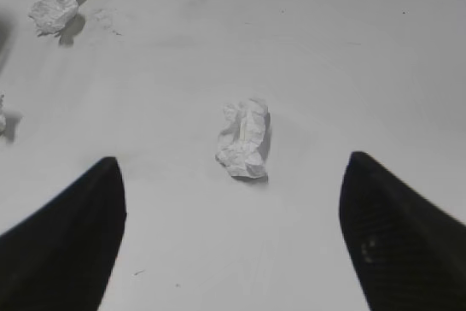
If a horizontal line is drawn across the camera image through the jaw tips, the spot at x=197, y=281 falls below it.
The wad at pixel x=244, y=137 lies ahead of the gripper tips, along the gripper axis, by 22.7 centimeters.
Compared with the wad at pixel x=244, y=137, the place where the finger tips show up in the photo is lower.
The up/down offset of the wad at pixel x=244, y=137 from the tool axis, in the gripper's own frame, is 11.1 centimeters down.
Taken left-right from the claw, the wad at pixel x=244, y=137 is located 1.2 centimeters to the right.
